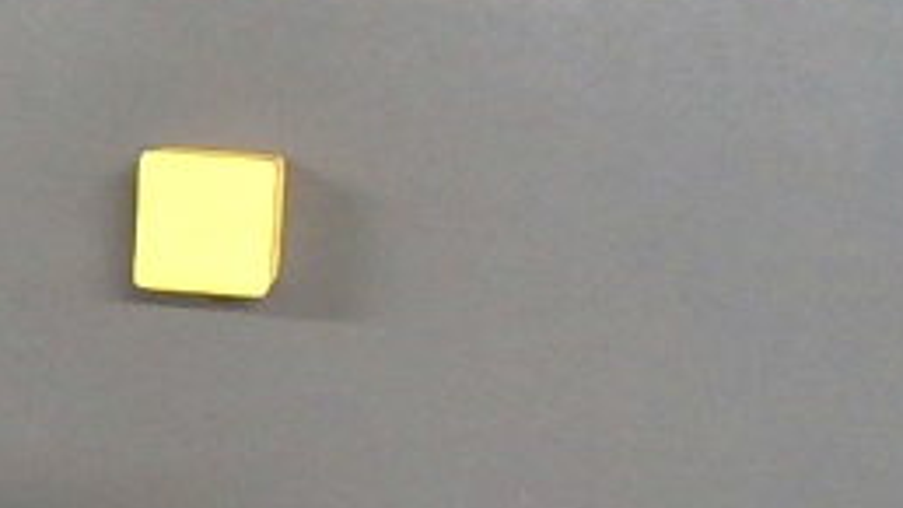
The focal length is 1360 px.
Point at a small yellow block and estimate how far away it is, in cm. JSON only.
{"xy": [208, 229], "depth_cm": 49.2}
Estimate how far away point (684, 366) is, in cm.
53.9
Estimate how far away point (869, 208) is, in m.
0.522
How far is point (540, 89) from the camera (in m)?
0.523
